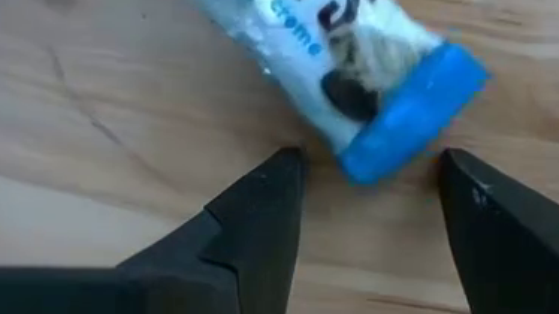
- How far apart sideways are the gripper tips and the candy bar, and in what direction? Round it.
- 2 cm to the left
